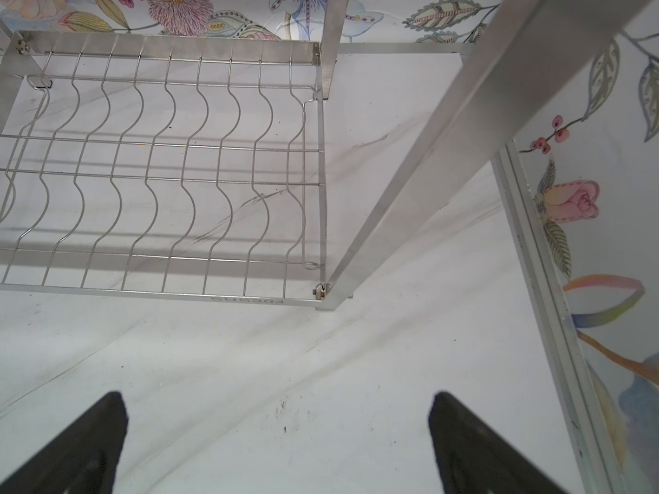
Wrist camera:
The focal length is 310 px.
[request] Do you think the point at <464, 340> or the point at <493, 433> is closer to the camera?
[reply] Of the point at <493, 433> and the point at <464, 340>, the one nearer the lens is the point at <493, 433>.
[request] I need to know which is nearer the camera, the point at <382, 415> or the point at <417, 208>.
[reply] Between the point at <417, 208> and the point at <382, 415>, the nearer to the camera turns out to be the point at <417, 208>.
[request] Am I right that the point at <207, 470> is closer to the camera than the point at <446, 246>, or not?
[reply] Yes
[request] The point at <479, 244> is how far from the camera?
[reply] Looking through the camera, the point at <479, 244> is about 0.387 metres away.
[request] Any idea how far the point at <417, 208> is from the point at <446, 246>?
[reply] The distance of the point at <417, 208> from the point at <446, 246> is about 0.264 metres.
